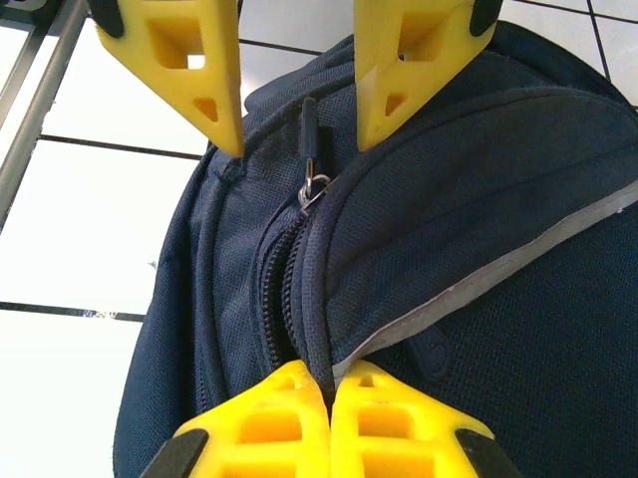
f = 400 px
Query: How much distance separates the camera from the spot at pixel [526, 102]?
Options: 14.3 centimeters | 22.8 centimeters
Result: 14.3 centimeters
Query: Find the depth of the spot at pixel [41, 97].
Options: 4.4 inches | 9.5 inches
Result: 9.5 inches
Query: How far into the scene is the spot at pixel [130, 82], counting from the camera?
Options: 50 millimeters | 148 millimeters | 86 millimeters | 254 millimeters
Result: 254 millimeters
